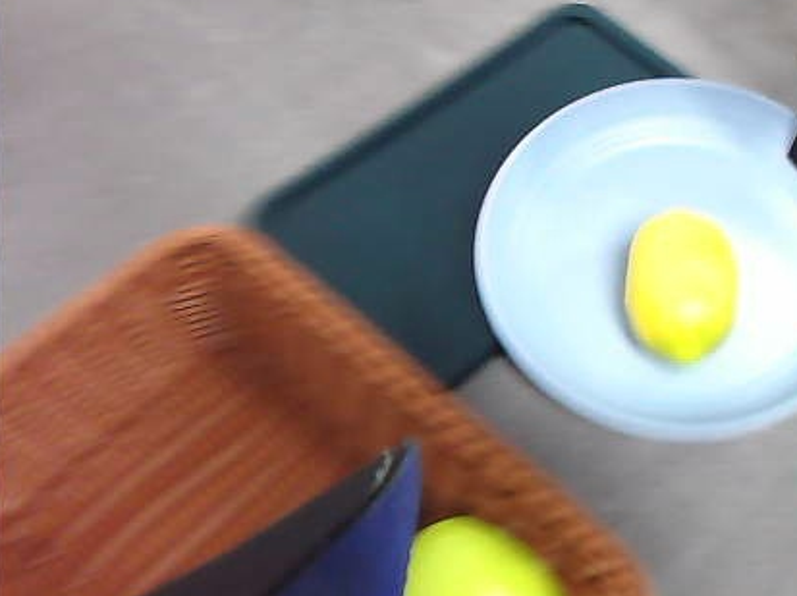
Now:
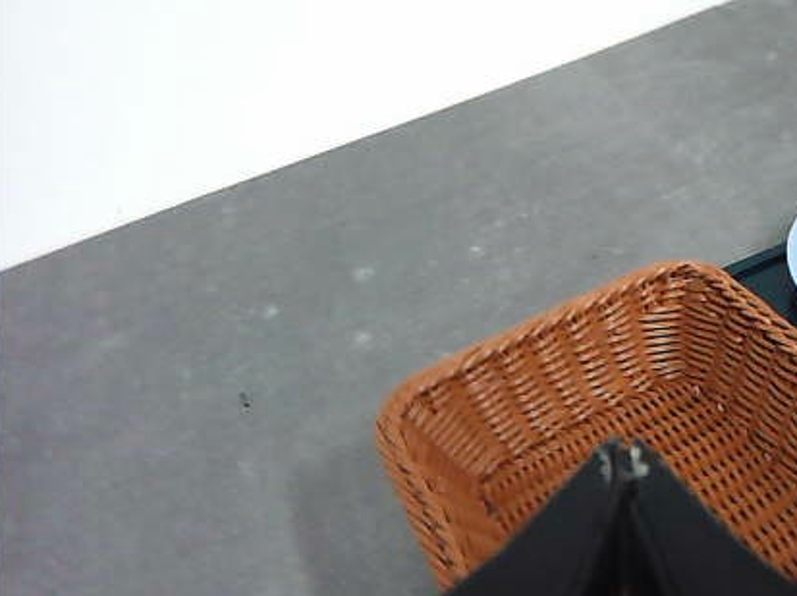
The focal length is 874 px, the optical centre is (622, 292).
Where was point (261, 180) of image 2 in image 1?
out of view
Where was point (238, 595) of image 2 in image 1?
out of view
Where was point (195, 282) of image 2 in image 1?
out of view
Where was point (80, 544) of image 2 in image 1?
out of view
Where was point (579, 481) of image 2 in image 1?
on the gripper
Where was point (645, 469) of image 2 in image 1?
on the gripper
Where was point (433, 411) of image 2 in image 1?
out of view
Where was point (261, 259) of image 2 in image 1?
out of view
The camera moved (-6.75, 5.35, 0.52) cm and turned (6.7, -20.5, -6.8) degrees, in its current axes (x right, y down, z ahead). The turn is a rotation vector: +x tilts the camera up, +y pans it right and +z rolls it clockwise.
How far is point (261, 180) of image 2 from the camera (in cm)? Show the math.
Same point in image 1: out of view, so can't triangulate
Depth: about 65.7 cm
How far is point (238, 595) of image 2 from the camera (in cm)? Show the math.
Same point in image 1: out of view, so can't triangulate
Depth: about 43.5 cm
